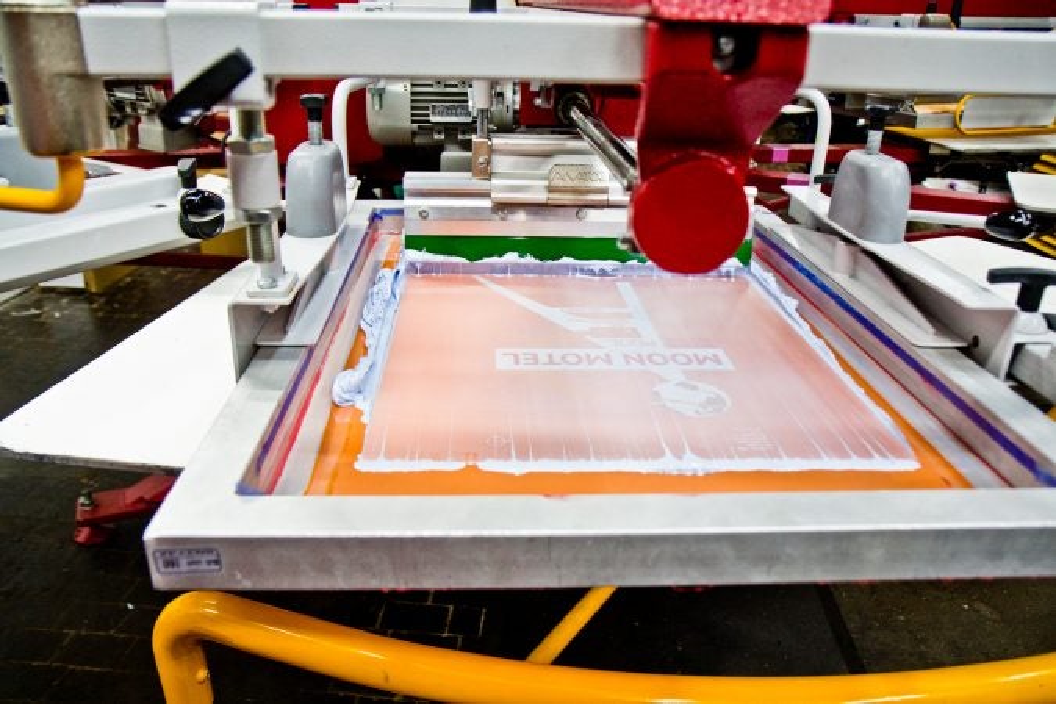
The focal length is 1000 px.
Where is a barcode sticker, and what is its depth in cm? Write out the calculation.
Pixel: (186, 560)
Endpoints: (154, 560), (219, 560)
Span in pixels = 219 - 154 = 65 px
Physical span ~ 4.7 cm
Distance = focal length * physical span / span in pixels = 1000 * 4.7 / 65 = 72.3 cm
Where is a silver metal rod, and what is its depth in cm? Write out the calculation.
Pixel: (606, 144)
Endpoints: (573, 104), (635, 183)
Span in pixels = sqrt((635 - 573)**2 + (183 - 104)**2) = 100 px
Physical span ~ 9.8 cm
Distance = focal length * physical span / span in pixels = 1000 * 9.8 / 100 = 98.0 cm
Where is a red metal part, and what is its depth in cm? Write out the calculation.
Pixel: (706, 138)
Endpoints: (668, 269), (734, 32)
Span in pixels = sqrt((734 - 668)**2 + (269 - 32)**2) = 246 px
Physical span ~ 17.3 cm
Distance = focal length * physical span / span in pixels = 1000 * 17.3 / 246 = 70.3 cm
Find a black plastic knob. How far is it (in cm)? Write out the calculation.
Pixel: (205, 91)
Endpoints: (163, 124), (247, 57)
Span in pixels = sqrt((247 - 163)**2 + (124 - 57)**2) = 107 px
Physical span ~ 7.1 cm
Distance = focal length * physical span / span in pixels = 1000 * 7.1 / 107 = 66.4 cm
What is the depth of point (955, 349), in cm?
100.0
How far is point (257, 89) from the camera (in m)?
0.68
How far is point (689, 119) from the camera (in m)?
0.70
